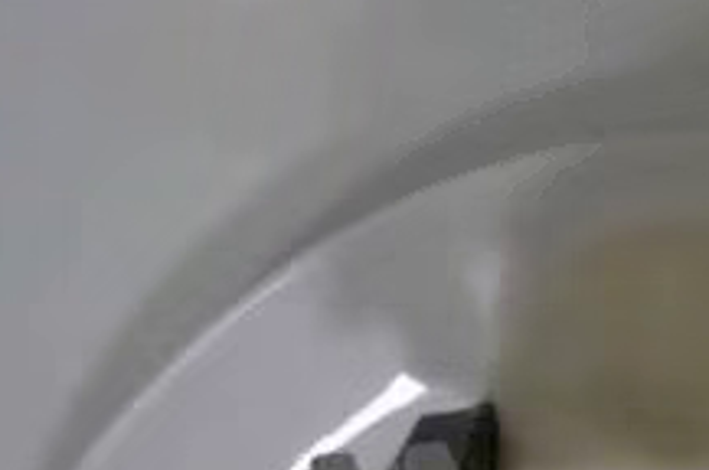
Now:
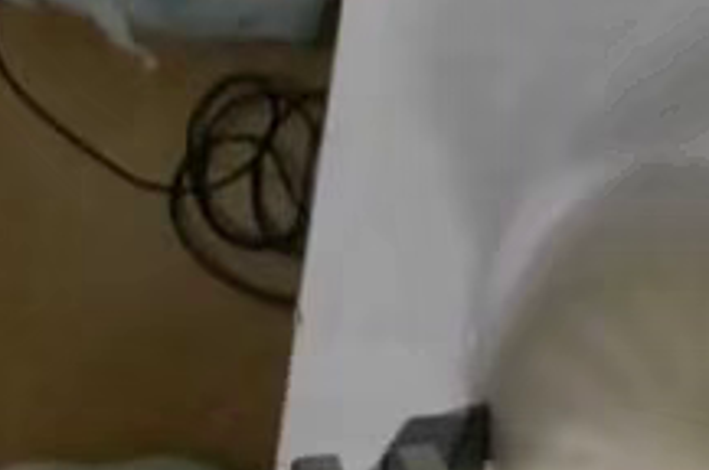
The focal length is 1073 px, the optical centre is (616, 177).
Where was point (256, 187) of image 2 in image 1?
out of view
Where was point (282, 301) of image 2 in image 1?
out of view
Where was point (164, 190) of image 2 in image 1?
out of view
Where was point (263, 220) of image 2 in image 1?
out of view
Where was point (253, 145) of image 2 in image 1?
out of view
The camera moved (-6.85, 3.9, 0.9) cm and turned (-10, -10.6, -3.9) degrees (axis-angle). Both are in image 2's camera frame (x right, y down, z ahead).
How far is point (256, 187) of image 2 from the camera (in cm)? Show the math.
Match in image 1: out of view, so can't triangulate
Depth by eye ≈ 102.7 cm
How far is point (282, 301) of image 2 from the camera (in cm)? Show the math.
Match in image 1: out of view, so can't triangulate
Depth by eye ≈ 103.2 cm
